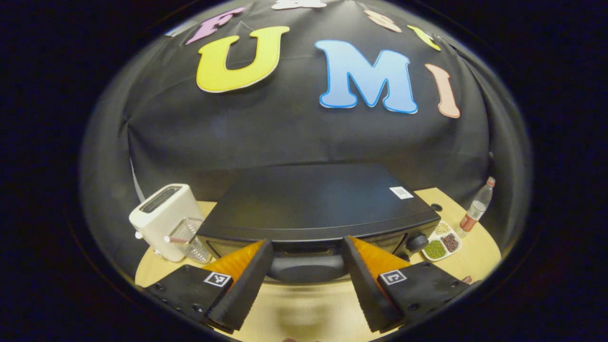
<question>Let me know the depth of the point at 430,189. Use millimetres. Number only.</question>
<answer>527</answer>
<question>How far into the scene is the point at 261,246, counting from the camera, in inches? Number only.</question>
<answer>5</answer>
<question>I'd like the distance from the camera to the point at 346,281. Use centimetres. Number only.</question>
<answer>23</answer>
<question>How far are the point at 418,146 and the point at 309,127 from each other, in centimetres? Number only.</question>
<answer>42</answer>
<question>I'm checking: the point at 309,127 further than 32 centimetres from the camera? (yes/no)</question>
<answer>Yes</answer>
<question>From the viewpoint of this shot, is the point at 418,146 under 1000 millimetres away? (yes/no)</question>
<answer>Yes</answer>
